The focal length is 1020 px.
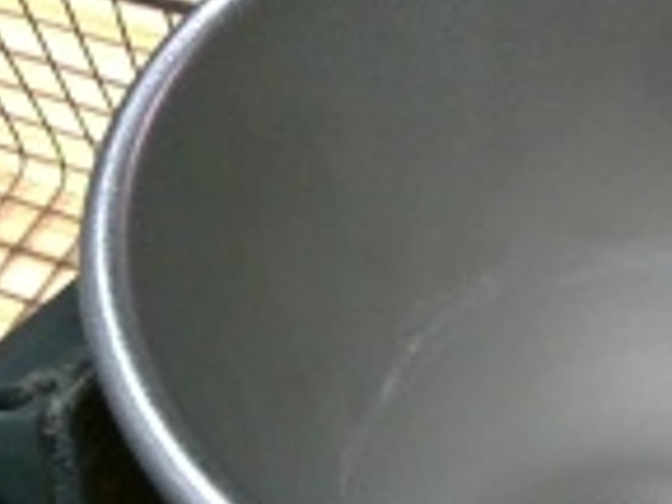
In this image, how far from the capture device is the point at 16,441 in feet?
0.232

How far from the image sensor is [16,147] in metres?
0.294

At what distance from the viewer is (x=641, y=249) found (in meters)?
0.119

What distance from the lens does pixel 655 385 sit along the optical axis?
127 mm

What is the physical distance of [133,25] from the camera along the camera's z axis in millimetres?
333
